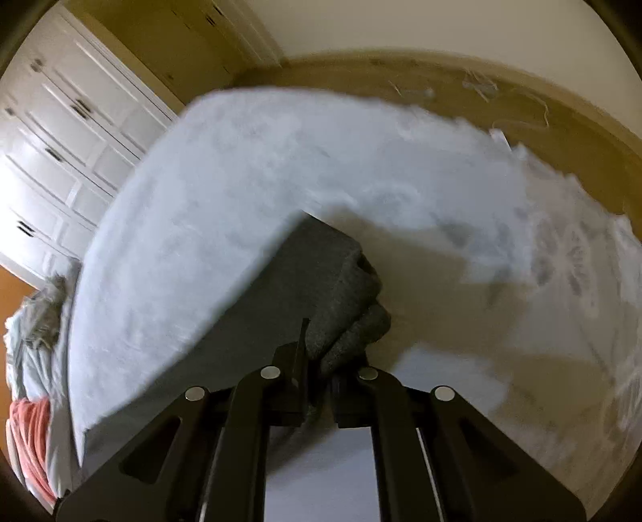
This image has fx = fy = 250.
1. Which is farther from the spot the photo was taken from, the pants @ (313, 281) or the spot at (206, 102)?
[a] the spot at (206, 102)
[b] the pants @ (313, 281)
a
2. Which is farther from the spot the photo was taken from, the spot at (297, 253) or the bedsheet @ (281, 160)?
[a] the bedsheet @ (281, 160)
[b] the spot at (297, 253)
a
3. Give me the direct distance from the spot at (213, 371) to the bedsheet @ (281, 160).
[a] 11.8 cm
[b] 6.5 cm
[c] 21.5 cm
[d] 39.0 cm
c
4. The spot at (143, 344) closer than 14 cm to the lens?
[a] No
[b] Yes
a
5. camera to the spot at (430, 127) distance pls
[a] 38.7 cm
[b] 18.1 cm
b
